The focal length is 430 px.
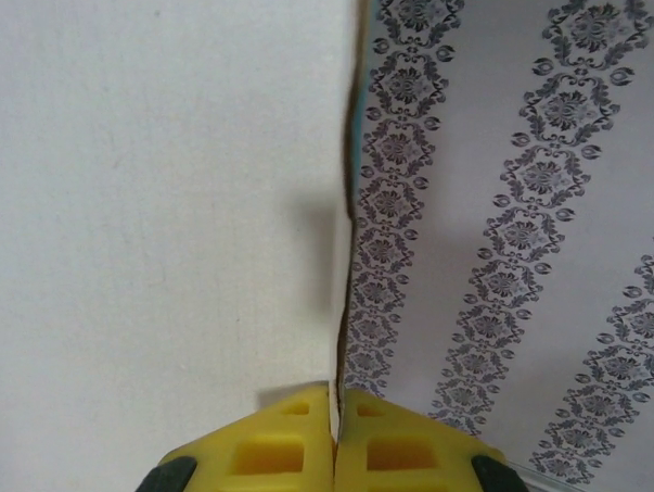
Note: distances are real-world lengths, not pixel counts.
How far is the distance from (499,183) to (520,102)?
72 mm

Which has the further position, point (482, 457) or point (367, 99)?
point (367, 99)

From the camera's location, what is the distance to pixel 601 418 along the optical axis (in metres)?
0.471

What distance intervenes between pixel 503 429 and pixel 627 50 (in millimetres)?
439

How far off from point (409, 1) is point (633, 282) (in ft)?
1.048

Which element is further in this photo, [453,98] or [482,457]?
[453,98]

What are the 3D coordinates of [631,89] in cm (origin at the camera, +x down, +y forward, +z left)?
(-11.8, 31.9, -23.0)

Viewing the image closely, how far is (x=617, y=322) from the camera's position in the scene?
0.411 metres

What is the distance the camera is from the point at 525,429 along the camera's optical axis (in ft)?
1.713

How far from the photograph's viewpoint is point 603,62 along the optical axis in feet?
1.043

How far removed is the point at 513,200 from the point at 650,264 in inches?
5.09

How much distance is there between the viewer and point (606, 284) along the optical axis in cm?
39.8

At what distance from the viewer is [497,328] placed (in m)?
0.469

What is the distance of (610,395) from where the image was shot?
45.4cm

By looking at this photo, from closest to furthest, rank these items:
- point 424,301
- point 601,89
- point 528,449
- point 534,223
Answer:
point 601,89 < point 534,223 < point 424,301 < point 528,449

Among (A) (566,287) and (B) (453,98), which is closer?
(B) (453,98)

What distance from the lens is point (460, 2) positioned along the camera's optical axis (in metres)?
0.334

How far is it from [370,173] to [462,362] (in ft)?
0.840

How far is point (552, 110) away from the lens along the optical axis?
1.137ft

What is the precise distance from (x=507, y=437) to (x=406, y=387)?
0.139 meters

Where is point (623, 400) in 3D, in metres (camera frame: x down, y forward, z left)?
(0.164, 0.449, -0.316)

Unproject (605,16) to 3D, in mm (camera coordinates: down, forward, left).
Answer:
(-164, 305, -200)

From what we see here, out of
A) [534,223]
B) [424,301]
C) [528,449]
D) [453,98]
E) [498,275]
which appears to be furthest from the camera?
[528,449]
